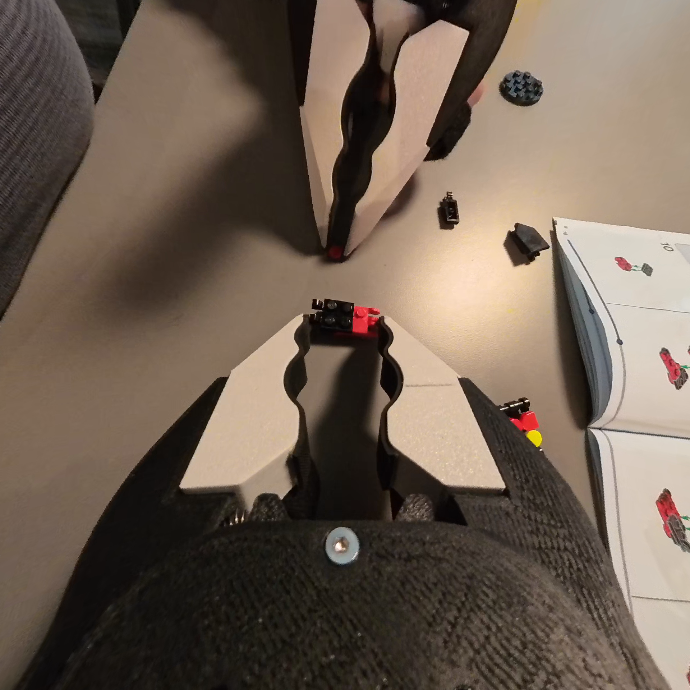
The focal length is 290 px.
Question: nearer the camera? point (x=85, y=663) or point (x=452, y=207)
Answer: point (x=85, y=663)

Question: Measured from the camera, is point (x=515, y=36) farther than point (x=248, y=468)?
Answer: yes

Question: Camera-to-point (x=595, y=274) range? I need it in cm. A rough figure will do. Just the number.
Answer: 17

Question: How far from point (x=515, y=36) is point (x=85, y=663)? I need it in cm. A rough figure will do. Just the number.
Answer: 41

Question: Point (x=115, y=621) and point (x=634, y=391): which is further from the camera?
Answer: point (x=634, y=391)

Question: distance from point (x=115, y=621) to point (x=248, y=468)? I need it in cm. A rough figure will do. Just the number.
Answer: 3

